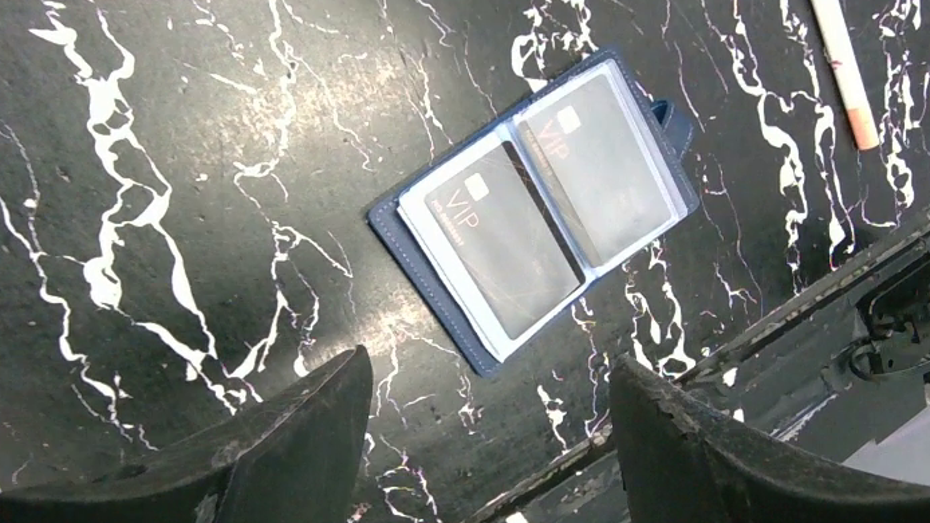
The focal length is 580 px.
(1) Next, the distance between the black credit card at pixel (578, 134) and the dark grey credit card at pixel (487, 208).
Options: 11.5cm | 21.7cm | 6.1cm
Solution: 6.1cm
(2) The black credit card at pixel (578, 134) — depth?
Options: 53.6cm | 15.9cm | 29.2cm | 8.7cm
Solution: 29.2cm
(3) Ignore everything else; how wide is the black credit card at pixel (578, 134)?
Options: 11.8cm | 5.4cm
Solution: 5.4cm
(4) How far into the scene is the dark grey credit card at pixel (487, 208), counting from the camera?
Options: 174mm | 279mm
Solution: 279mm
